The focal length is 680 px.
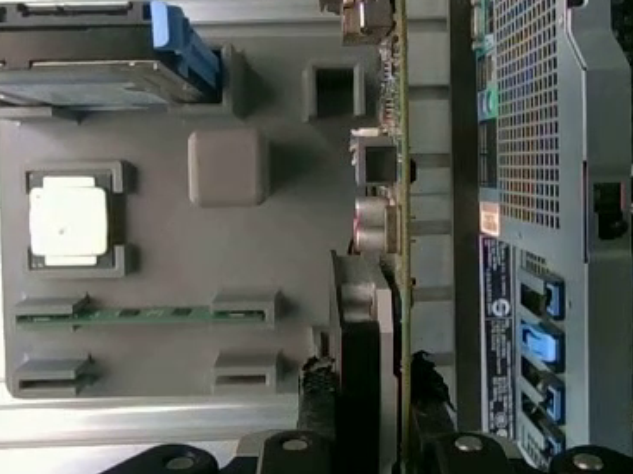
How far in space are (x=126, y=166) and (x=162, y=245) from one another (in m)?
0.051

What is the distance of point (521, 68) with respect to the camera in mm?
303

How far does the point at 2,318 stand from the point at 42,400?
5.5 centimetres

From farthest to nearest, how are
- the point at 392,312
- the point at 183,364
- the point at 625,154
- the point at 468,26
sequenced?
the point at 183,364
the point at 468,26
the point at 625,154
the point at 392,312

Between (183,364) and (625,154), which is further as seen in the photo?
(183,364)

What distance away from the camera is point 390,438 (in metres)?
0.138

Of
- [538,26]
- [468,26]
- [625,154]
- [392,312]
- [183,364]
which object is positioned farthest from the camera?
[183,364]

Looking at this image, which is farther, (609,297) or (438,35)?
(438,35)

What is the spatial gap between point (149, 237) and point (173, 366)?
3.05 inches

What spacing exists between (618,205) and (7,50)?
8.81 inches

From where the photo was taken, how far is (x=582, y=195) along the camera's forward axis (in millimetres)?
235

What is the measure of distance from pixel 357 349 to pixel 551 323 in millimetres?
161

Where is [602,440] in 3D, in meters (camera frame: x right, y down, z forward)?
(0.101, 0.072, 0.241)

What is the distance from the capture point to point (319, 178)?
398mm

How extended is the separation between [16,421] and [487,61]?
346mm

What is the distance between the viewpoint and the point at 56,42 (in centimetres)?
24.2

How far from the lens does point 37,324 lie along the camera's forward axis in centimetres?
37.9

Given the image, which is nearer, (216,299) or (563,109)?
(563,109)

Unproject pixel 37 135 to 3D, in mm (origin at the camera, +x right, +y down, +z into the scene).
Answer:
(-161, -59, 393)

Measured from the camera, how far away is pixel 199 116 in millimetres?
389

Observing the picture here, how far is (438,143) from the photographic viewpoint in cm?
39.8

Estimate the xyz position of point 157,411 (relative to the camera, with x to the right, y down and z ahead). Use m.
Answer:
(-0.095, 0.104, 0.417)

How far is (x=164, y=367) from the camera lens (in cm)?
40.8
